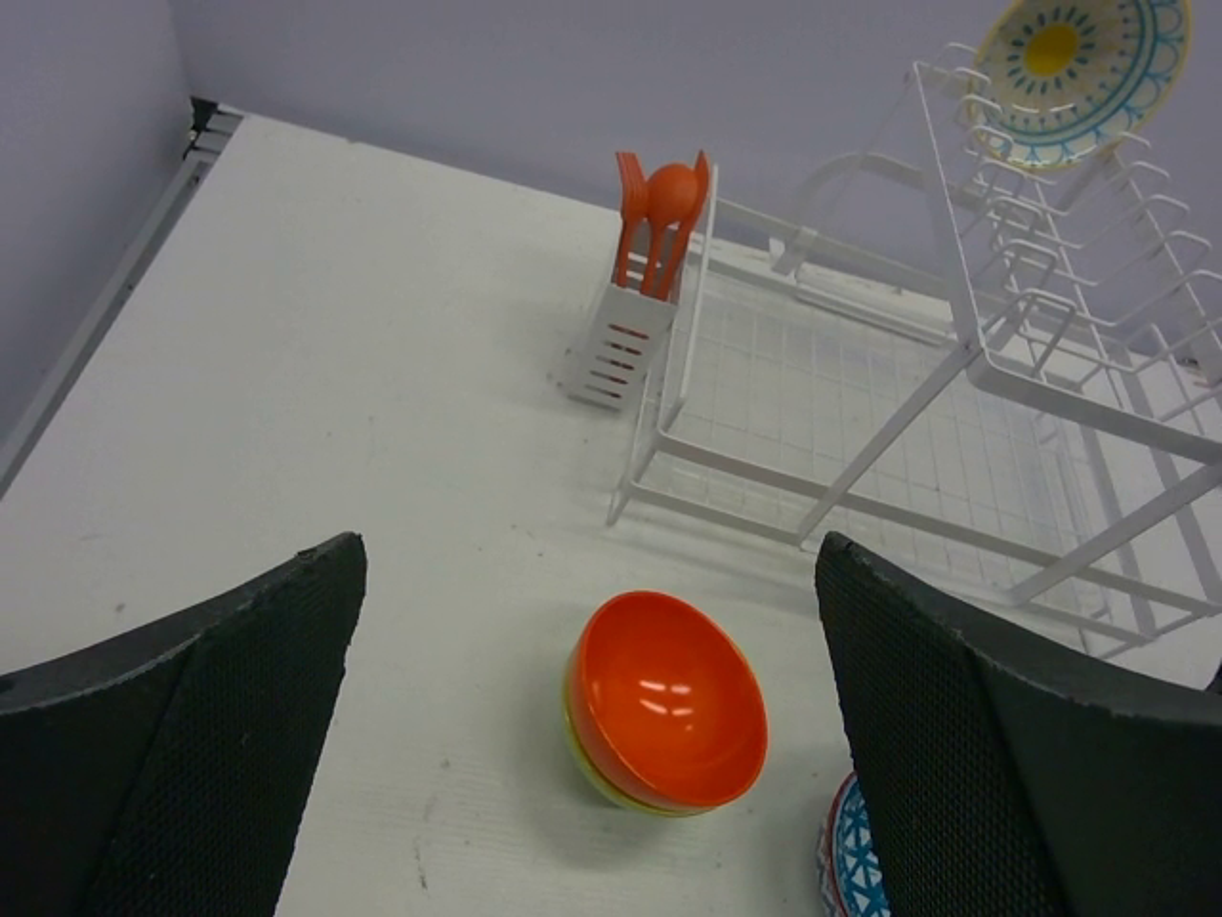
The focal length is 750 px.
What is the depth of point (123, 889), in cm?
8.2
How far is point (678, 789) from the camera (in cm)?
36.8
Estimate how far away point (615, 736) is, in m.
0.386
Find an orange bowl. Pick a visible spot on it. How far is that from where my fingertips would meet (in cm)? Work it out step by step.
Where the fingertips would meet: pixel (582, 587), depth ≈ 14.8 cm
Orange bowl: pixel (663, 698), depth ≈ 40.4 cm
Ahead = object depth - fingertip depth = 40.4 - 14.8 = 25.6 cm
Right of the fingertips ≈ 3.0 cm
Down from the fingertips ≈ 10.2 cm
Total distance = sqrt(ahead^2 + right^2 + down^2) = sqrt(25.6^2 + 3.0^2 + 10.2^2) = 27.7 cm
